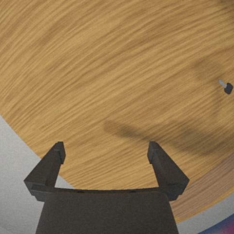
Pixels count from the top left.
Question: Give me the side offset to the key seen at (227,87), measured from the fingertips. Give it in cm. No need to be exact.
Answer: right by 20 centimeters

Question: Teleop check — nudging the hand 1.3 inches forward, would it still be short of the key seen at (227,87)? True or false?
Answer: true

